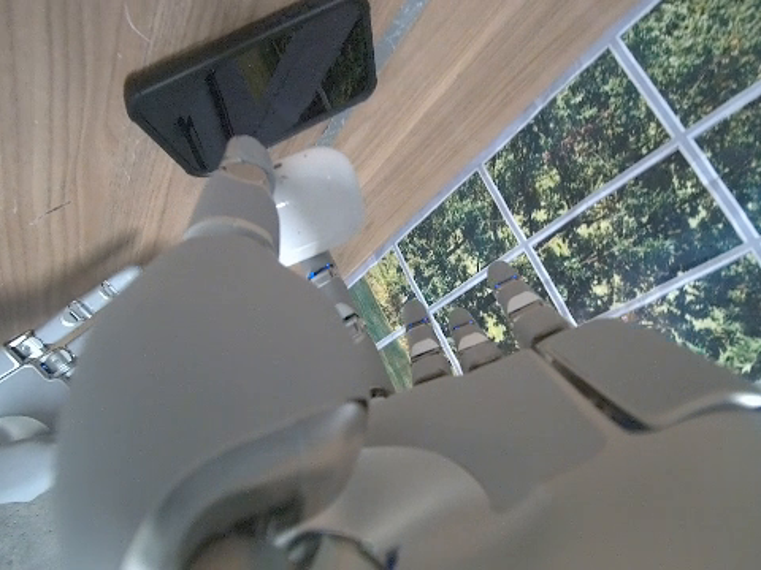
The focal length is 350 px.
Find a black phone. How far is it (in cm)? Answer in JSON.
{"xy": [257, 78], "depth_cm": 24.2}
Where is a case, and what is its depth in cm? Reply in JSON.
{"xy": [316, 197], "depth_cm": 14.8}
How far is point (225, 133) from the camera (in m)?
0.267
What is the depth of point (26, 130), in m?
0.217
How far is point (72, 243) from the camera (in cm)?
31.1
